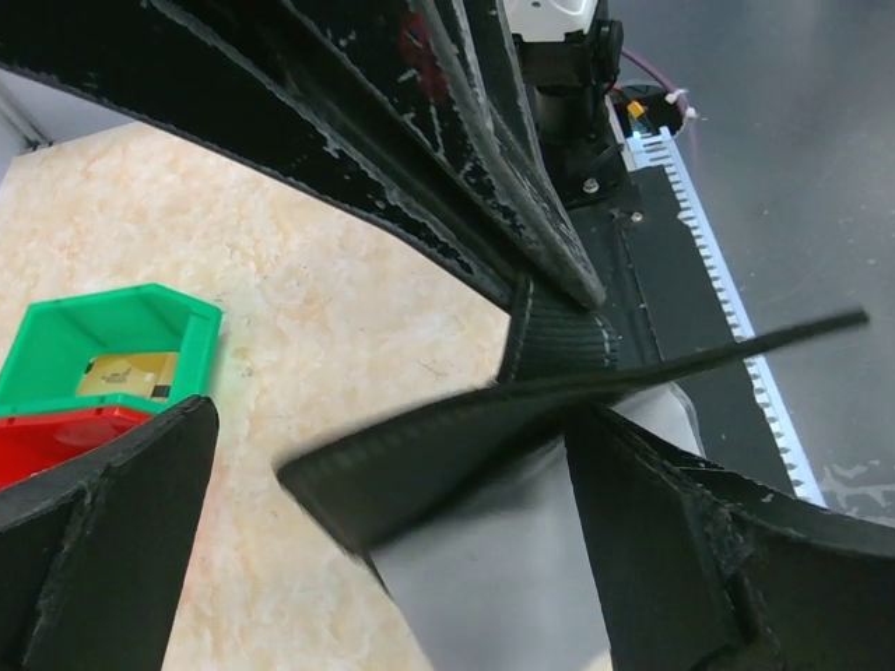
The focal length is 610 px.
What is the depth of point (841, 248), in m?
0.45
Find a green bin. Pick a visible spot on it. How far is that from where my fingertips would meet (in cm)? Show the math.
Where the fingertips would meet: pixel (387, 414), depth ≈ 14.9 cm
Green bin: pixel (144, 318), depth ≈ 56.5 cm
Forward = object depth − fingertip depth = 56.5 − 14.9 = 41.6 cm
Right of the fingertips ≈ -22.8 cm
Down from the fingertips ≈ -3.6 cm
Distance = √(forward² + right² + down²) = √(41.6² + (-22.8)² + (-3.6)²) = 47.6 cm
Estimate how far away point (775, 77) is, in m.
0.56
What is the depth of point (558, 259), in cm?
9.8
